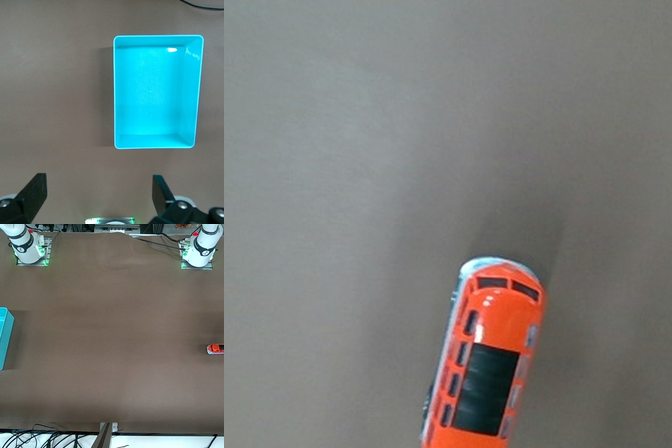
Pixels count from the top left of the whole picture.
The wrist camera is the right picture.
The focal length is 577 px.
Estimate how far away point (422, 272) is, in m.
0.357
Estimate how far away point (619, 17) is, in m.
0.343
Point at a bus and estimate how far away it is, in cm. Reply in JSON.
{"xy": [487, 384], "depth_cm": 31.8}
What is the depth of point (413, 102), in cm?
34.0
